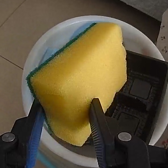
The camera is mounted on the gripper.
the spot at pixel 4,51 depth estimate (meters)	0.527
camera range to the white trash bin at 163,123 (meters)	0.199
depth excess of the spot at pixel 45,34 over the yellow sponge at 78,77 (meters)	0.102
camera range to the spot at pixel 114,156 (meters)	0.074
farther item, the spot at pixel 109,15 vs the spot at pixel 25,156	spot at pixel 109,15
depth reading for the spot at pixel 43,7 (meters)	0.604
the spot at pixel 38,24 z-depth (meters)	0.578
